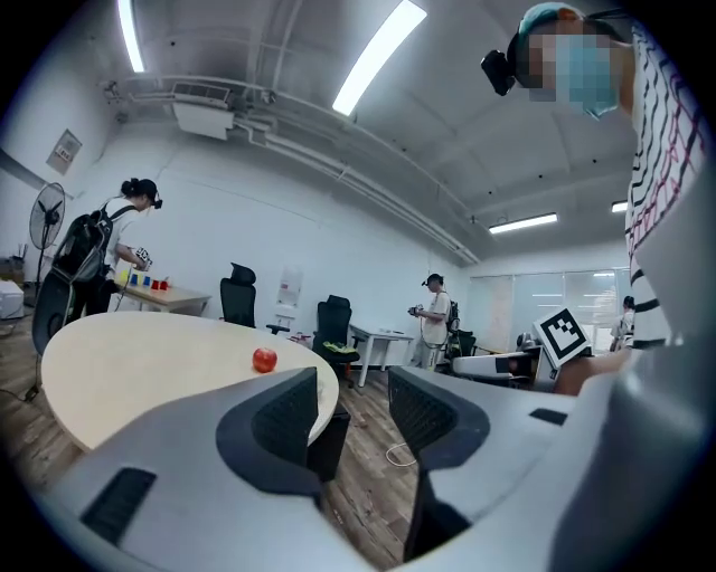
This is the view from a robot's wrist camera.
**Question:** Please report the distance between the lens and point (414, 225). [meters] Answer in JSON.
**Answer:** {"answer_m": 3.02}

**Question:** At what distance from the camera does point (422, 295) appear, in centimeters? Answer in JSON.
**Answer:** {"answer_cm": 350}

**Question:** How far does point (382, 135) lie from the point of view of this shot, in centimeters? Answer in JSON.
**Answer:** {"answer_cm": 238}

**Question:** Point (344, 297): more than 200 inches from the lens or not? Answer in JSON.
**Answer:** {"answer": false}

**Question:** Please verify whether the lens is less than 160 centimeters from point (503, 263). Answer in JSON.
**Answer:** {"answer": false}

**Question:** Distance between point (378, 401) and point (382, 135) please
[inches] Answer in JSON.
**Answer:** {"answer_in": 162}

